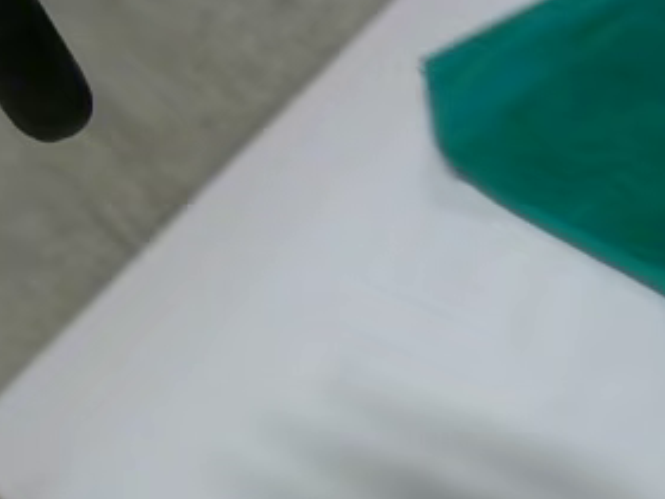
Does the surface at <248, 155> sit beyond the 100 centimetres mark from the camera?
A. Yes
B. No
B
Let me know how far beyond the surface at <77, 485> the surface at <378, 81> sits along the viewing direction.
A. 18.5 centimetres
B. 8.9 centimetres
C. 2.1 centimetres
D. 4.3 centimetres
A
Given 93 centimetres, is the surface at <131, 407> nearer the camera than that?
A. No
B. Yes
B
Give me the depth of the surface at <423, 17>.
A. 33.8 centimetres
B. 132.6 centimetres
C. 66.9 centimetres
C
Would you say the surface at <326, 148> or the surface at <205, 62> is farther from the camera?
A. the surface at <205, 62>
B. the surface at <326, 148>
A
